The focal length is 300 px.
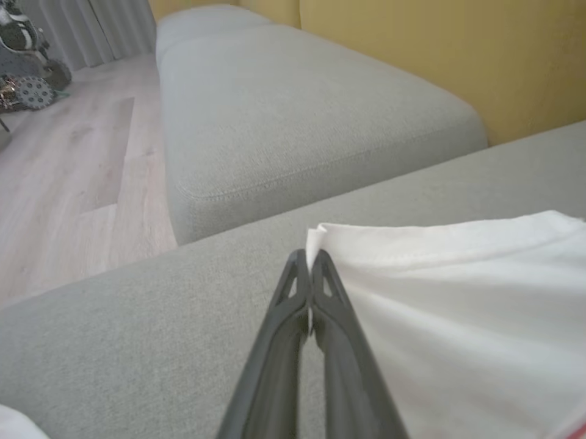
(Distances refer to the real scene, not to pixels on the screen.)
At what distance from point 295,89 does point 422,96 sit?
0.237 m

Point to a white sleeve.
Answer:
[467, 293]

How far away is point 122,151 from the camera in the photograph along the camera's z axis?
135.7 cm

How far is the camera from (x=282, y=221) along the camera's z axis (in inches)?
12.89

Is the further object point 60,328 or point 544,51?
point 544,51

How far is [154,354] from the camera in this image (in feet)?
0.676

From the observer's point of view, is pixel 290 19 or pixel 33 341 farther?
pixel 290 19

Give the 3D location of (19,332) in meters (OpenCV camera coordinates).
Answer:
(-0.230, 0.095, 0.248)

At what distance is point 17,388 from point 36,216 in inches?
43.47

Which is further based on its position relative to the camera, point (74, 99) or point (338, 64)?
point (74, 99)

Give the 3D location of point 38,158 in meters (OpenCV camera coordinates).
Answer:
(-1.191, -0.284, 1.426)

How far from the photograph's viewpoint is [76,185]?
3.870ft

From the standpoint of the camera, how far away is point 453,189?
29.6cm

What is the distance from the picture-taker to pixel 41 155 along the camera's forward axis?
1454 mm

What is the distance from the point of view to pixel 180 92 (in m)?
0.723

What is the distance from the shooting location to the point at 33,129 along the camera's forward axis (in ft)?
5.716

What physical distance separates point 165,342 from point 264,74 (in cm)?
62.5

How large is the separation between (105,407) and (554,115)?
0.716 m
